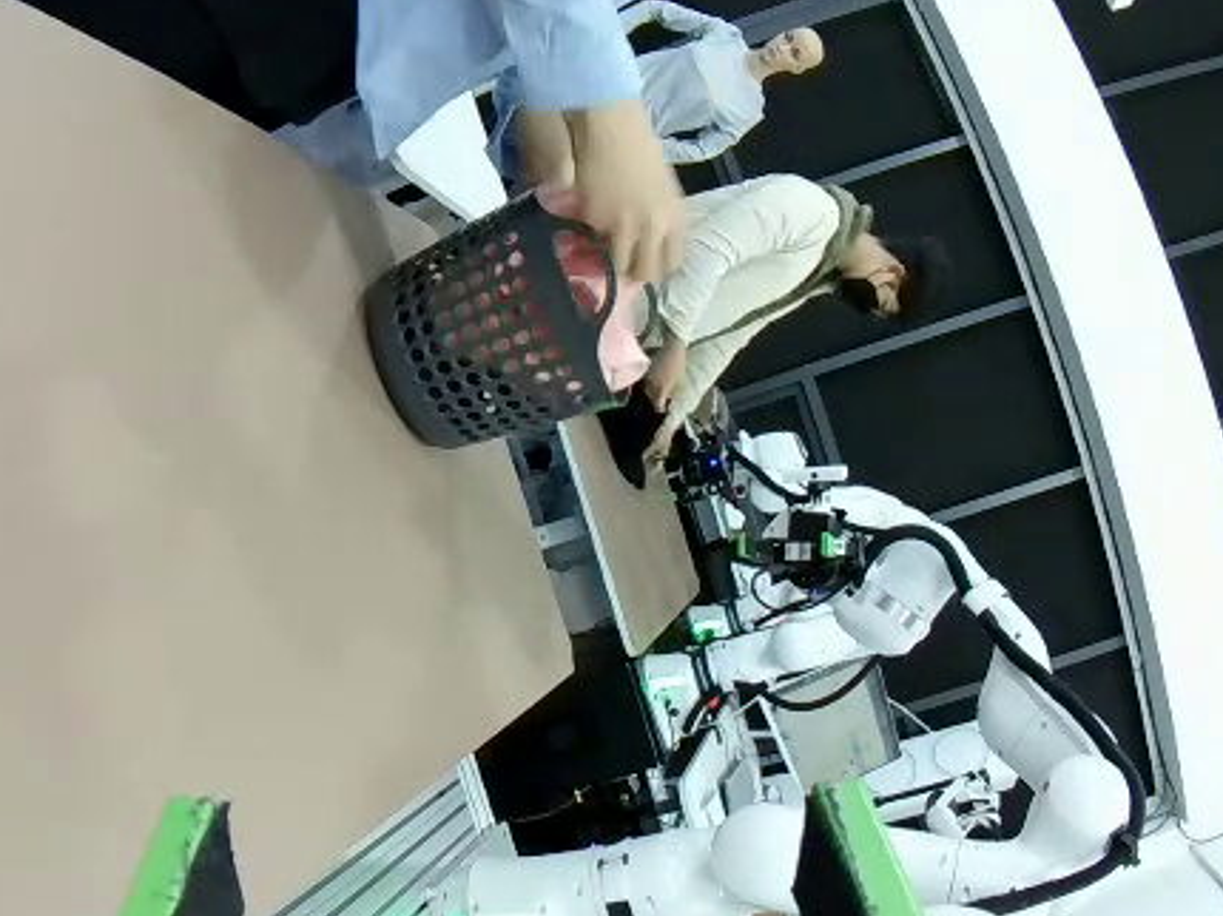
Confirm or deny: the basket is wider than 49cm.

no

